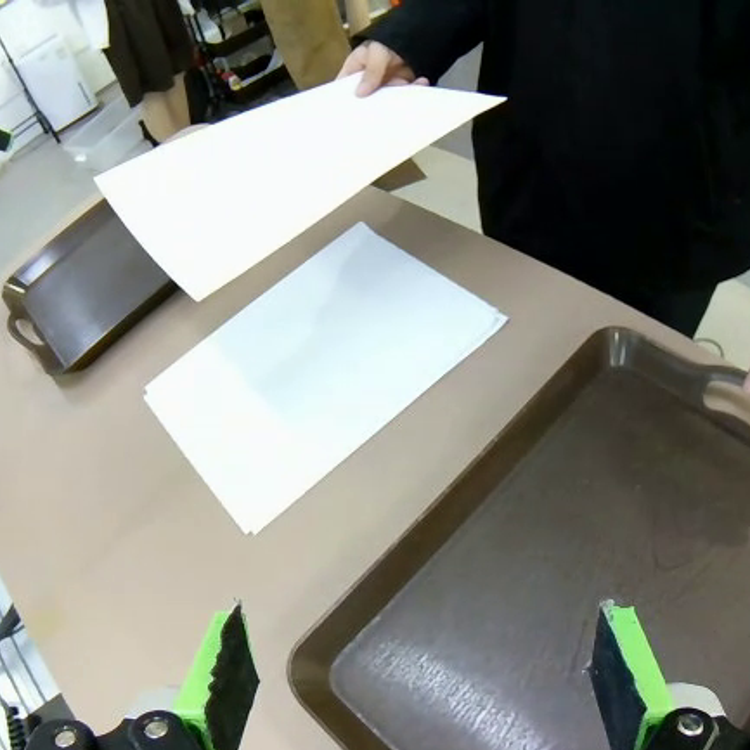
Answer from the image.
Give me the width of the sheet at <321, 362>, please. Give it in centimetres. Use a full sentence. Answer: To fit around the sheet at <321, 362>, the fingers should spread 30 centimetres.
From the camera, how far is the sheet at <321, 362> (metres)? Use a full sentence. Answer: The sheet at <321, 362> lies at roughly 0.58 metres from the camera.
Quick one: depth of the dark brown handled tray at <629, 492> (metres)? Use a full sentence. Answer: Measured from the camera, the dark brown handled tray at <629, 492> is 0.45 metres away.
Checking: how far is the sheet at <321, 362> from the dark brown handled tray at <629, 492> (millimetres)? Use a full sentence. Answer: The distance separating the sheet at <321, 362> and the dark brown handled tray at <629, 492> is roughly 299 millimetres.
